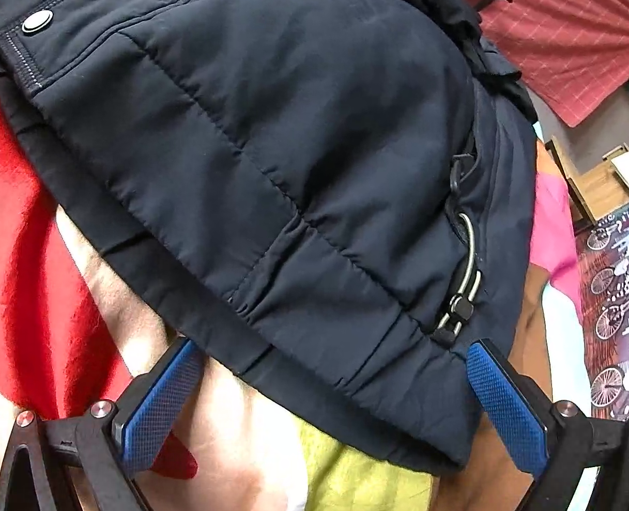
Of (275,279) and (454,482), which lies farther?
(454,482)

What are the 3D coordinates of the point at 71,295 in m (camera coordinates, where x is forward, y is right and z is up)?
(0.080, -0.079, -0.013)

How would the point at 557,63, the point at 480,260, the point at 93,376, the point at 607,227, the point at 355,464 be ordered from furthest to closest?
the point at 557,63 → the point at 607,227 → the point at 480,260 → the point at 355,464 → the point at 93,376

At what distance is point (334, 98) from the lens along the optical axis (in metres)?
0.103

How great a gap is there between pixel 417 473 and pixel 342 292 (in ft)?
0.331

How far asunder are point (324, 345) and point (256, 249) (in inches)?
1.51

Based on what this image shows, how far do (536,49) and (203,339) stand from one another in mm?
2093

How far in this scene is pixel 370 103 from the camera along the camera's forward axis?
110 millimetres

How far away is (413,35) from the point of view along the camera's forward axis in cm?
13.3

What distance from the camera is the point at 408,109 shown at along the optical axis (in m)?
0.121

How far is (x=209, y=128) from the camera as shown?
3.58 inches

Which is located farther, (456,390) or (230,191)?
(456,390)

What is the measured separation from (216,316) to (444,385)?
0.093m

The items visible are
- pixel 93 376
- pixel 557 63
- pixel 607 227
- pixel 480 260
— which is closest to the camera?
pixel 93 376

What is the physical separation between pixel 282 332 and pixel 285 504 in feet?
0.231

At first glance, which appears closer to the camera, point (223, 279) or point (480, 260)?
point (223, 279)

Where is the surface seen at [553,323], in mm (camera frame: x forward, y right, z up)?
(210, 203, -60)

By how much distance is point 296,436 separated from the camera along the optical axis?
10.5cm

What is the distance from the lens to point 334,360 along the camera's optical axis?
0.102 metres

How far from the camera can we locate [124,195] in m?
0.086

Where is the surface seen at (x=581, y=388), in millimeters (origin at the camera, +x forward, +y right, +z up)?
(209, 259, -135)

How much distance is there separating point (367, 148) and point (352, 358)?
0.076 metres

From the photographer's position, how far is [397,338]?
11.2 cm
